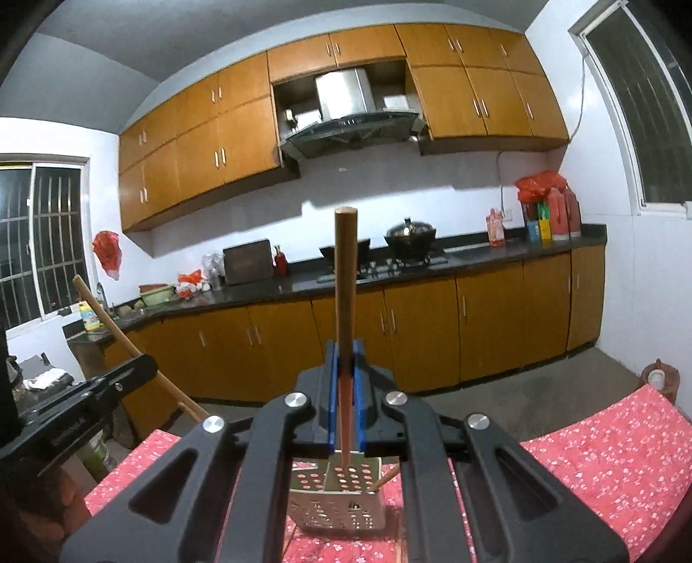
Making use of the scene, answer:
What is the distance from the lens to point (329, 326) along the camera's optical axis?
1.400 m

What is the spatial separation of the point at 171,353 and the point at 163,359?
105 millimetres

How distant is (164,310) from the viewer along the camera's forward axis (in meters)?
1.546

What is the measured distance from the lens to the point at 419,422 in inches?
2.66

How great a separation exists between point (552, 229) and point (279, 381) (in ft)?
6.753

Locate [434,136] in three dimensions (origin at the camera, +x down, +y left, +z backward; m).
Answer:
(-0.862, -0.527, -1.335)

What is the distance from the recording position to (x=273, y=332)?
1.446m

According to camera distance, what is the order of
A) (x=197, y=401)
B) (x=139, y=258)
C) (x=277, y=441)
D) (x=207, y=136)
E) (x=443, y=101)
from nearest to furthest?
(x=277, y=441)
(x=443, y=101)
(x=207, y=136)
(x=197, y=401)
(x=139, y=258)

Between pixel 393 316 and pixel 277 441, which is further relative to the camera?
pixel 393 316

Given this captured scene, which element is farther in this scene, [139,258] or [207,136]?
[139,258]

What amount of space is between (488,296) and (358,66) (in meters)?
1.640

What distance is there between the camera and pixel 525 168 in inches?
62.67

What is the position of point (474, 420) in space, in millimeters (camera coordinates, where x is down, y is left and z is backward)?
(42, -39, -66)

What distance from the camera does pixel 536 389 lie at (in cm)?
116.0

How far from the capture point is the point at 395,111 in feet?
4.102

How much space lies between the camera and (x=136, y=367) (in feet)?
0.434

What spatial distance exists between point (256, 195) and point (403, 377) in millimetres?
1656

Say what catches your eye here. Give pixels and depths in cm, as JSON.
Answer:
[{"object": "perforated metal utensil holder", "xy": [341, 502], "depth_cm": 21.7}]
